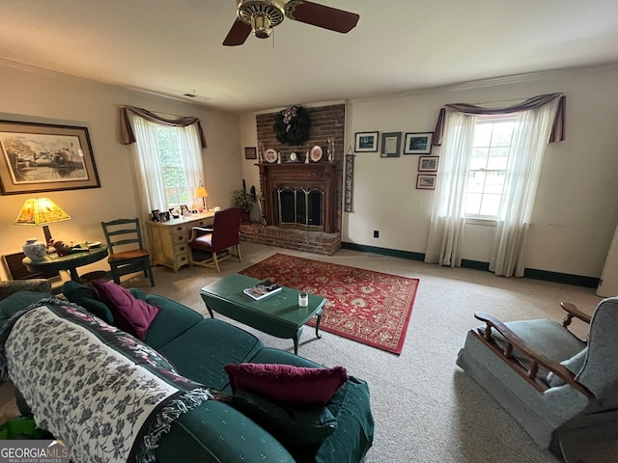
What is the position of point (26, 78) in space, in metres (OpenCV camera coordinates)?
(-2.82, -1.53, 2.43)

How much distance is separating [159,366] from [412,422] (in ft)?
4.69

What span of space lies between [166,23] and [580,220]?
179 inches

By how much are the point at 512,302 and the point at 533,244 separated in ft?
3.31

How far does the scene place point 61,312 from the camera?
1.15 metres

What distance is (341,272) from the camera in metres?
3.42

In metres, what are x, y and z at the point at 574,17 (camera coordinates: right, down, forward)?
(1.80, -1.45, 1.65)

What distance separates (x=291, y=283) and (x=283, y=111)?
3.01m

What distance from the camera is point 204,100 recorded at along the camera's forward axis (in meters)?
3.79

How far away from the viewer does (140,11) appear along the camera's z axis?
61.8 inches

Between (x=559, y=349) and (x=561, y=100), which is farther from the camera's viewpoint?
(x=561, y=100)

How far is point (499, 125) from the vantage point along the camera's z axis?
10.0 feet

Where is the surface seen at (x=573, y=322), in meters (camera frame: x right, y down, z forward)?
(2.51, 0.87, 2.31)

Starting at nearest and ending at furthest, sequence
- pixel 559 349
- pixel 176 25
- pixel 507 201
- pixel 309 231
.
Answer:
pixel 559 349
pixel 176 25
pixel 507 201
pixel 309 231

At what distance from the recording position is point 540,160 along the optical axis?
286 centimetres

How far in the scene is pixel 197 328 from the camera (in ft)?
5.29

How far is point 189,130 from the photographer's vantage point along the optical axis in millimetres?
3977

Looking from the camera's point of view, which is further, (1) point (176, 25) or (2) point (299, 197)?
(2) point (299, 197)

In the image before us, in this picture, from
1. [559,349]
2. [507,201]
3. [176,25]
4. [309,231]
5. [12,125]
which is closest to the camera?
[559,349]

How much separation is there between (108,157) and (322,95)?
3006 millimetres

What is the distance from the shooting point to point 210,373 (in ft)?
4.19

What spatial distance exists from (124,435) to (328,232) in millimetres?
3902
